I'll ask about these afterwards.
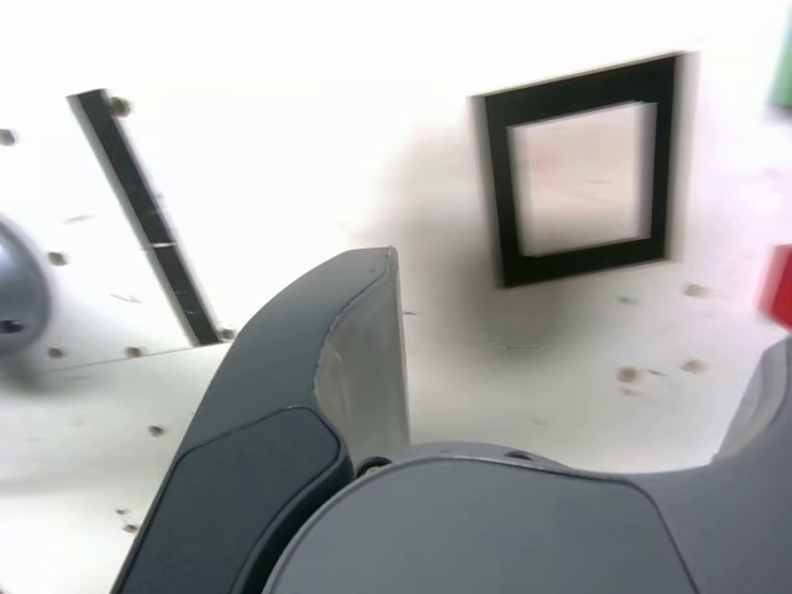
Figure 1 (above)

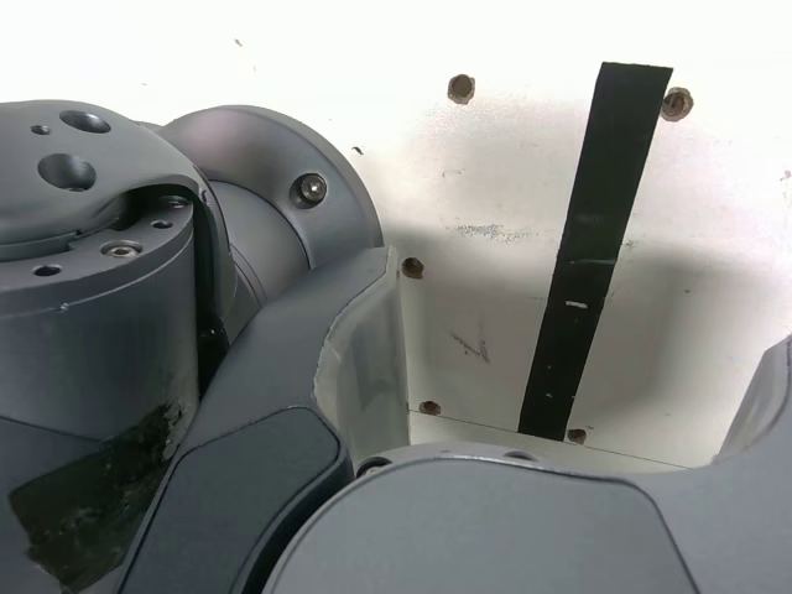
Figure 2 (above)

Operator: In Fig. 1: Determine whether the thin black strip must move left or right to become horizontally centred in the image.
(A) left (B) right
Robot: B
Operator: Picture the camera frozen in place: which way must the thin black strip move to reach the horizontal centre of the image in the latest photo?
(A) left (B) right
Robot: A
